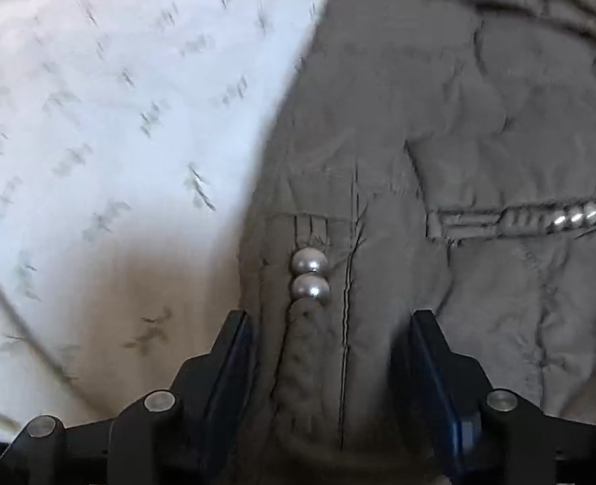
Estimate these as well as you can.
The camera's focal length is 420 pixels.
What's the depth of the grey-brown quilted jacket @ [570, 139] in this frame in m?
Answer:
~0.179 m.
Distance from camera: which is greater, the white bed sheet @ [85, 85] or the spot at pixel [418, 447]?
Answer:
The white bed sheet @ [85, 85].
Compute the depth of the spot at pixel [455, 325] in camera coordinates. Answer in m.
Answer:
~0.134 m.
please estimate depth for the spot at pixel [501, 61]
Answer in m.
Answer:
~0.210 m.
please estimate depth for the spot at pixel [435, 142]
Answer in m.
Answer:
~0.177 m.
